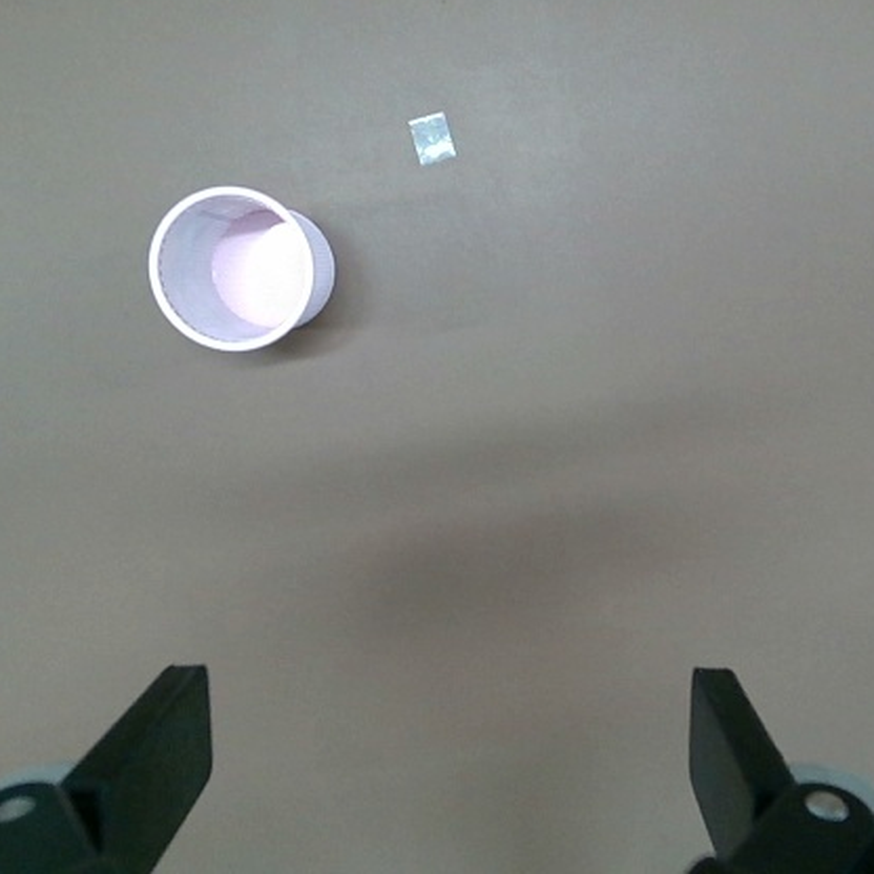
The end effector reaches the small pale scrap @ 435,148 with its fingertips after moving 3.5 cm to the left, 18.0 cm up and 38.7 cm forward.
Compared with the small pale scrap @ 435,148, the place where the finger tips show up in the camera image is lower.
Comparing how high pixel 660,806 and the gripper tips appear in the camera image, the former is lower.
